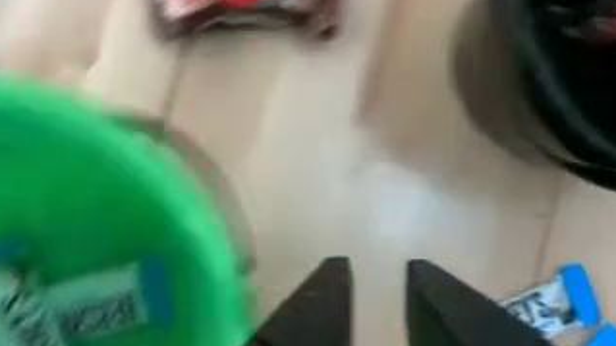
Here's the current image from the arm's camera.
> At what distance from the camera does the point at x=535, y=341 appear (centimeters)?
Estimated at 7.4 centimeters.
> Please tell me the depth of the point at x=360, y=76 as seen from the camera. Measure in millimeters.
The point at x=360, y=76 sits about 329 millimeters away.
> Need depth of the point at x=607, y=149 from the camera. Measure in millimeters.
219 millimeters.
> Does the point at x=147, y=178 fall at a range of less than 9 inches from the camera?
Yes.
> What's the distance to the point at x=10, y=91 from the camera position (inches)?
Looks like 7.0 inches.
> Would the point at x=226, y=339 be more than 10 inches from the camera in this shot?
No.
